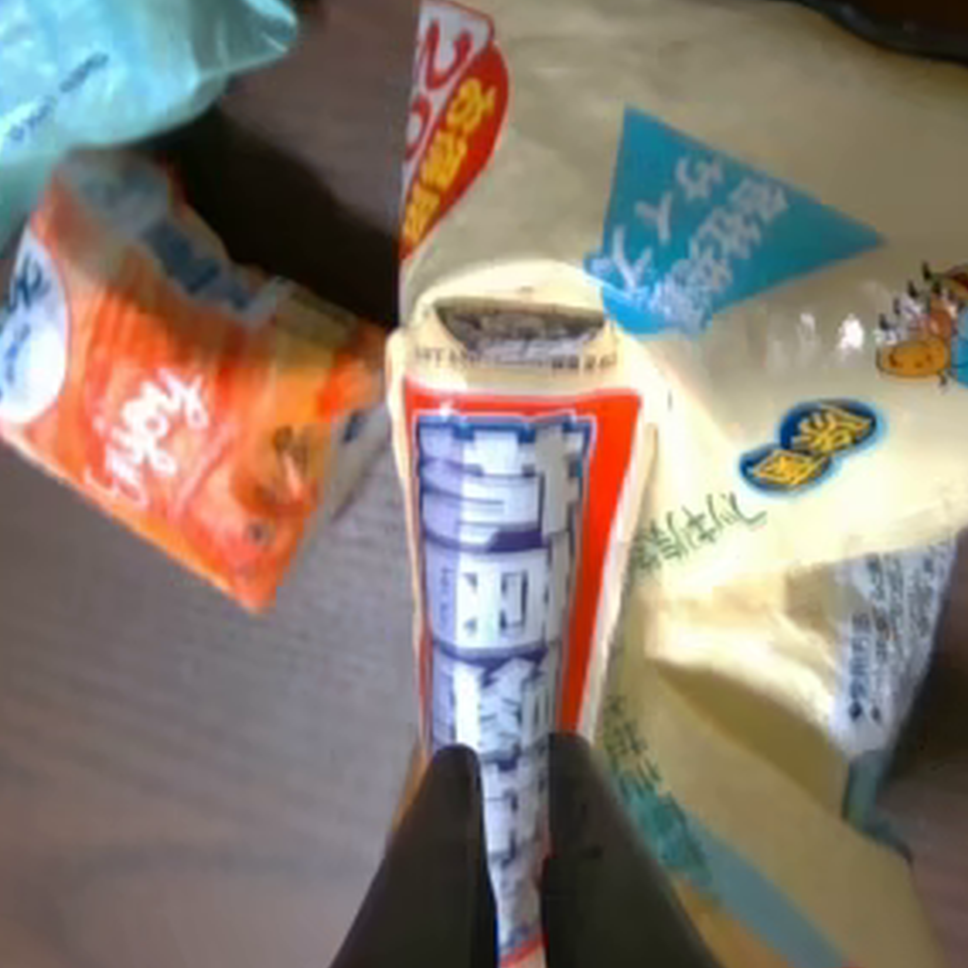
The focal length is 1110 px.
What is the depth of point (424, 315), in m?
0.131
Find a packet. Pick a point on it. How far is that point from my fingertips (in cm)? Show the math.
Where the fingertips would meet: at (481, 837), depth ≈ 9.5 cm
Packet: at (165, 373), depth ≈ 17.4 cm
Ahead = object depth − fingertip depth = 17.4 − 9.5 = 7.9 cm
Right of the fingertips ≈ -5.0 cm
Down from the fingertips ≈ -4.4 cm
Straight-line distance = √(ahead² + right² + down²) = √(7.9² + (-5.0)² + (-4.4)²) = 10.3 cm
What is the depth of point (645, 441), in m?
0.138
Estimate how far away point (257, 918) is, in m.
0.262
